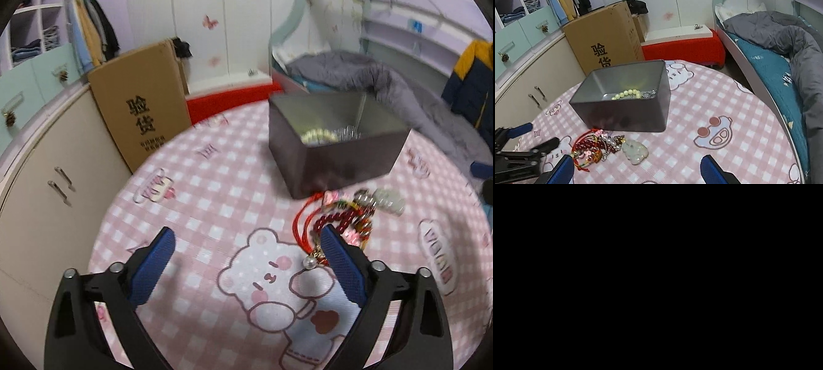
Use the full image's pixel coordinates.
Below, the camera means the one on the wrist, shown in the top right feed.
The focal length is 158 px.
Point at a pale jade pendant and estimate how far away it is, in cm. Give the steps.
Position in the image: (635, 153)
Edge pixels: (626, 157), (642, 144)
Apparent span = √((642 − 626)² + (157 − 144)²) = 21 px
True span ≈ 2.9 cm
Depth = focal length × true span ÷ apparent span = 158 × 2.9 ÷ 21 = 21.8 cm
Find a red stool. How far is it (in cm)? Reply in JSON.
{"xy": [683, 49], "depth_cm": 127.6}
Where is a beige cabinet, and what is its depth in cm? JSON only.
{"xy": [517, 97], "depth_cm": 65.0}
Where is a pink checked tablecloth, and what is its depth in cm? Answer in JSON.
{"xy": [688, 150], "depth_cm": 19.4}
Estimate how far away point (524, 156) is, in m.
0.155
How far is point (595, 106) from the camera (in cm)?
21.7
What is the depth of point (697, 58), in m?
1.323
